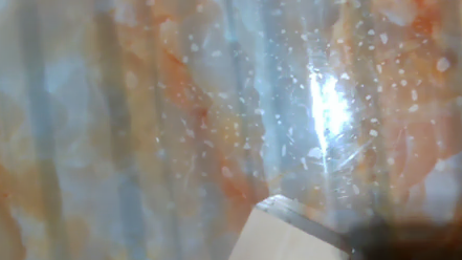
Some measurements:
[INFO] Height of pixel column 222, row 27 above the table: 0.0 inches
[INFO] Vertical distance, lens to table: 10.0 inches
